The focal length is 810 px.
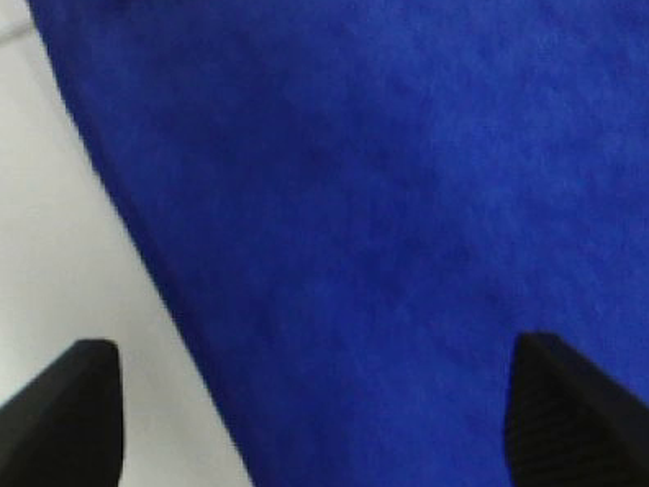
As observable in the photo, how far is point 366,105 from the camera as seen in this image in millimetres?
268

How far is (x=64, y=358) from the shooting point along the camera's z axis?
109 mm

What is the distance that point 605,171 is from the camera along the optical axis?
0.273 m

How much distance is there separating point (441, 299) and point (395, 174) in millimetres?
43

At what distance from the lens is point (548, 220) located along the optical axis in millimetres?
270

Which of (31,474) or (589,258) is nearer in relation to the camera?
(31,474)

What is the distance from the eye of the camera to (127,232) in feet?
0.843

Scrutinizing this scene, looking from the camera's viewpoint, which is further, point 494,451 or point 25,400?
point 494,451

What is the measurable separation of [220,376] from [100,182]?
0.237ft

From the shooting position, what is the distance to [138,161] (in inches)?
10.16

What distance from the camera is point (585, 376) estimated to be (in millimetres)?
105

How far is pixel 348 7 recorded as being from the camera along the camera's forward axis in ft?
0.892

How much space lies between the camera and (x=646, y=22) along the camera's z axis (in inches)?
11.06

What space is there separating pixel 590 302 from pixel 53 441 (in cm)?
21.1

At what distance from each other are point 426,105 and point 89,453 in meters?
0.192

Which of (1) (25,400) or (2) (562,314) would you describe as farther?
(2) (562,314)

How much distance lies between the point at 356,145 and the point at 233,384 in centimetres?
8.6

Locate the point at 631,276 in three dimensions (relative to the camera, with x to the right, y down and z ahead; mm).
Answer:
(101, 10, 270)

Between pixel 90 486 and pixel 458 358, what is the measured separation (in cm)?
17.2

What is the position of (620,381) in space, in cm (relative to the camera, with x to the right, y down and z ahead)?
(9.5, 4.4, 26.7)

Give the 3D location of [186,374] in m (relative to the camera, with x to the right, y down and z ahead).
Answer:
(-0.043, 0.041, 0.255)
